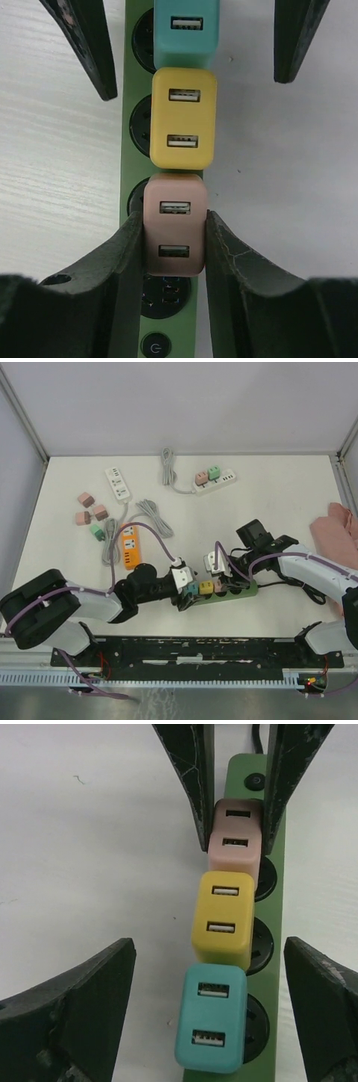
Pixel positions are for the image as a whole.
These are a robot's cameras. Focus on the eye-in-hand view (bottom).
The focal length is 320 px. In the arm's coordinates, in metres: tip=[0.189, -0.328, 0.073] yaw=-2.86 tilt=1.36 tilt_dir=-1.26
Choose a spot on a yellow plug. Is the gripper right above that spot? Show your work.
Yellow plug: pixel (223, 919)
Where the gripper would land: (209, 944)
Gap right in the picture ≈ 0.008 m
Gap up in the picture ≈ 0.007 m
Picture right, in the arm's axes = (cos(yaw), sin(yaw)) = (cos(-2.86), sin(-2.86)) = (-0.961, -0.278)
Picture up, in the arm's axes = (-sin(yaw), cos(yaw)) = (0.278, -0.961)
Move = gap right × picture right + gap up × picture up = 0.008 × (-0.961, -0.278) + 0.007 × (0.278, -0.961) = (-0.006, -0.009) m
New position = tip + move = (0.189, -0.328) + (-0.006, -0.009) = (0.183, -0.337) m
Length of the move = √((-0.006)² + (-0.009)²) = 0.011 m
Lined up (within 0.02 m)? 0.011 < 0.02, so yes
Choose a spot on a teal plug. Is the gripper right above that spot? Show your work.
Teal plug: pixel (212, 1018)
Where the gripper would land: (209, 944)
Gap right in the picture ≈ 0.003 m
Gap up in the picture ≈ -0.034 m
Picture right, in the arm's axes = (cos(yaw), sin(yaw)) = (cos(-2.86), sin(-2.86)) = (-0.961, -0.278)
Picture up, in the arm's axes = (-sin(yaw), cos(yaw)) = (0.278, -0.961)
Move = gap right × picture right + gap up × picture up = 0.003 × (-0.961, -0.278) + (-0.034) × (0.278, -0.961) = (-0.012, 0.032) m
New position = tip + move = (0.189, -0.328) + (-0.012, 0.032) = (0.177, -0.296) m
Length of the move = √((-0.012)² + 0.032²) = 0.034 m
Lined up (within 0.02 m)? 0.034 ≥ 0.02, so no
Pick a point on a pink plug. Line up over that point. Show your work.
Pink plug: pixel (236, 836)
Where the gripper would land: (209, 944)
Gap right in the picture ≈ 0.016 m
Gap up in the picture ≈ 0.051 m
Picture right, in the arm's axes = (cos(yaw), sin(yaw)) = (cos(-2.86), sin(-2.86)) = (-0.961, -0.278)
Picture up, in the arm's axes = (-sin(yaw), cos(yaw)) = (0.278, -0.961)
Move = gap right × picture right + gap up × picture up = 0.016 × (-0.961, -0.278) + 0.051 × (0.278, -0.961) = (-0.001, -0.053) m
New position = tip + move = (0.189, -0.328) + (-0.001, -0.053) = (0.188, -0.381) m
Length of the move = √((-0.001)² + (-0.053)²) = 0.053 m
Already lined up (within 0.02 m)? 0.053 ≥ 0.02, so no
